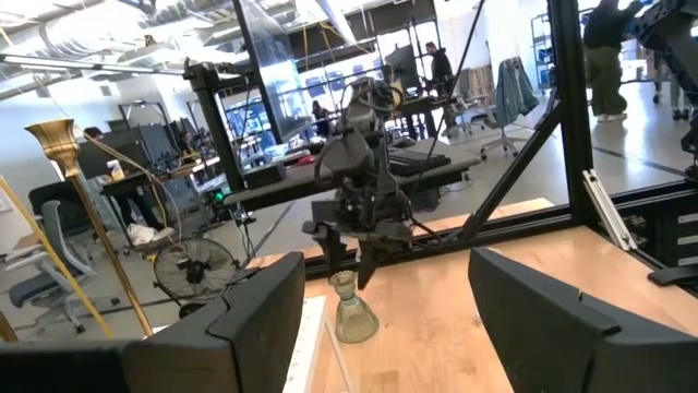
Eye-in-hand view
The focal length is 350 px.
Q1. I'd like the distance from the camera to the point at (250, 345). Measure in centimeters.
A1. Looks like 6.5 centimeters.

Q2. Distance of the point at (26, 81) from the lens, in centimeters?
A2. 437.5 centimeters from the camera.

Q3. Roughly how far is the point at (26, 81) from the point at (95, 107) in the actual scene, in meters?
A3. It's about 0.742 meters.

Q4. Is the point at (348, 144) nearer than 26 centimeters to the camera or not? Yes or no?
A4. no

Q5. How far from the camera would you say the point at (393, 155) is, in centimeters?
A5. Its depth is about 116.3 centimeters.

